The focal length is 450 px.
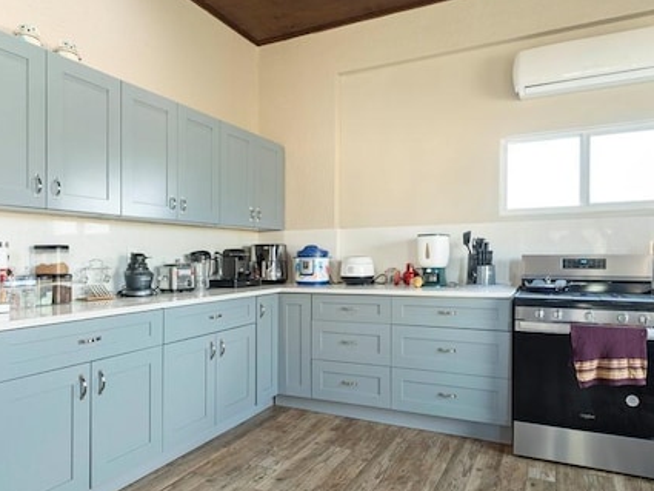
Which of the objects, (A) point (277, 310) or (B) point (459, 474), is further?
(A) point (277, 310)

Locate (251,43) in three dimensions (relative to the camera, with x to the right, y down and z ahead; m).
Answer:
(-0.69, -1.85, 4.05)

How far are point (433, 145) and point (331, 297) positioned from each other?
144 cm

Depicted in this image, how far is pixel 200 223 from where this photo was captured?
320cm

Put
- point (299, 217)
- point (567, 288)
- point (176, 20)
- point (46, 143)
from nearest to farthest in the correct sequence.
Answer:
point (46, 143) < point (567, 288) < point (176, 20) < point (299, 217)

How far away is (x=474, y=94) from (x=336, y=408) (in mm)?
2511

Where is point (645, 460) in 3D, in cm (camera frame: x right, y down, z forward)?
(159, 107, 224)

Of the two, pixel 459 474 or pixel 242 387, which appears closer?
pixel 459 474

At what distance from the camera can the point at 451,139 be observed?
3396mm

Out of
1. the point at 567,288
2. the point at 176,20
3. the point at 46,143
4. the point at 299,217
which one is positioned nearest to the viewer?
the point at 46,143

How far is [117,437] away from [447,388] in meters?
1.82

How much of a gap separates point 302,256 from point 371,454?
150 cm

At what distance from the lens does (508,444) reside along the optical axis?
267 centimetres

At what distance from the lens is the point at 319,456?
8.30 ft

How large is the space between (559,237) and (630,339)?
96 centimetres

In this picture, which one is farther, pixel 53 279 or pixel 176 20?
pixel 176 20

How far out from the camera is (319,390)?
3.17 m

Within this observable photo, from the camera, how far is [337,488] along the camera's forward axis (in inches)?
85.9

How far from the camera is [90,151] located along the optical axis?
7.65 feet

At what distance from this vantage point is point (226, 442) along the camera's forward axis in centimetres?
271

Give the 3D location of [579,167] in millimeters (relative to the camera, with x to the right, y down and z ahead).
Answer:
(1743, -544, 3038)

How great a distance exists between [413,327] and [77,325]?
6.11ft

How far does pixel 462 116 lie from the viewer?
3.35m
